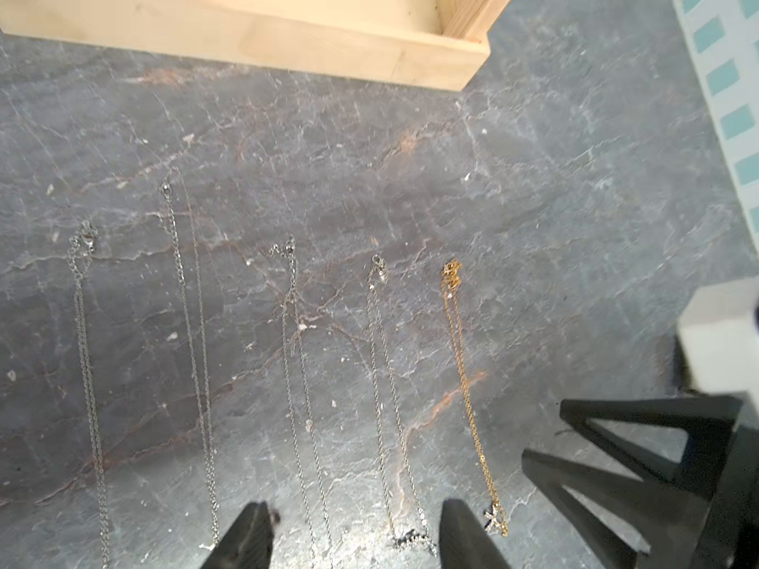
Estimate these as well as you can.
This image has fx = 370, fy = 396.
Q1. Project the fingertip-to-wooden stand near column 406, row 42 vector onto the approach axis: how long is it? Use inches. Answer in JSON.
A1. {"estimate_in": 9.3}

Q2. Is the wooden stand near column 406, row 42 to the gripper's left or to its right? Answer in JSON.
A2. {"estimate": "right"}

